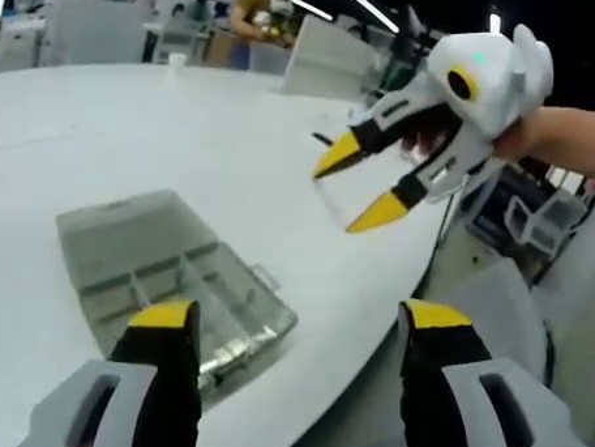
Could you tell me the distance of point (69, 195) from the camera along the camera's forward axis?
0.938 ft

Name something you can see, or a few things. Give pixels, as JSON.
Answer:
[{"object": "person", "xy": [262, 5]}, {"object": "clear box", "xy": [172, 273]}, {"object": "table", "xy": [22, 169]}]

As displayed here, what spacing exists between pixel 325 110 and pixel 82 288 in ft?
3.680

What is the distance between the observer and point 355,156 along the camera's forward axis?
0.718 ft

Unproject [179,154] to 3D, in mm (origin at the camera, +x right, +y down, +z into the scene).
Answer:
(-214, -119, 459)

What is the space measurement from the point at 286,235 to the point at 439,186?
25.0cm

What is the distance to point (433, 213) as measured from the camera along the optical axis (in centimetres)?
65.9

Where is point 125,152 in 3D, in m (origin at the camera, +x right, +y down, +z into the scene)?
(-0.299, -0.114, 0.404)

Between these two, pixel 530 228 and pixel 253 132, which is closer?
pixel 253 132

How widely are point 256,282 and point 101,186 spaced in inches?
10.71

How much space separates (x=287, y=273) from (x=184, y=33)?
2.877 m

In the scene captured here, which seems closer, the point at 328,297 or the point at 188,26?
the point at 328,297

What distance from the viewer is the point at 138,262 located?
0.241 metres

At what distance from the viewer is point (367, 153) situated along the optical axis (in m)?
0.224

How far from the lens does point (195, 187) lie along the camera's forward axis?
1.339 ft

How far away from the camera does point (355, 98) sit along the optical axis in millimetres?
1575

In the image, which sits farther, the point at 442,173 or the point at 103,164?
the point at 103,164

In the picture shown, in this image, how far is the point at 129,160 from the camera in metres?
0.394
